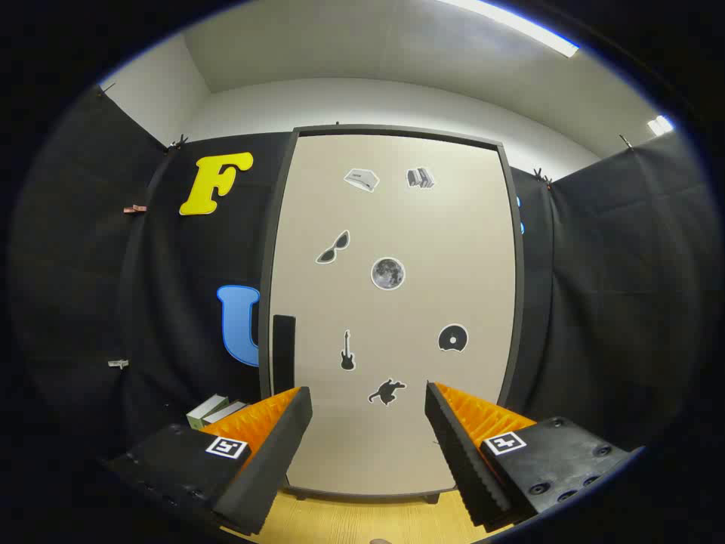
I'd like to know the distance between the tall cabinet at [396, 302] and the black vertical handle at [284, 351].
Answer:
17.2 cm
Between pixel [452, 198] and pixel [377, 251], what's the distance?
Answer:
14.3 cm
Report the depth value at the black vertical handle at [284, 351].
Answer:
31.4 cm
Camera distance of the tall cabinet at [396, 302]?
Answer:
31.5 cm
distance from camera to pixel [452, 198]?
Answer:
32.8 cm
